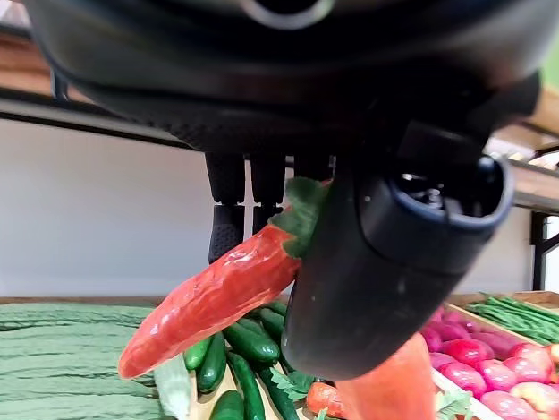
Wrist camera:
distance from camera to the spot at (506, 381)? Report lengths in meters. Roughly 0.383 m
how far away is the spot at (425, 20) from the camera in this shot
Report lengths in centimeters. Roughly 3.8 cm
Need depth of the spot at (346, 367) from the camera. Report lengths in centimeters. Roughly 7.3 cm
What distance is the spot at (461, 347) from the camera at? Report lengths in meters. Roughly 0.488 m
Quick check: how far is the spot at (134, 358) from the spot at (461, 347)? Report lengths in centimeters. Roughly 59.3 cm
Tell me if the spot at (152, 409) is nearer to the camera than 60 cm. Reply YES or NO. YES
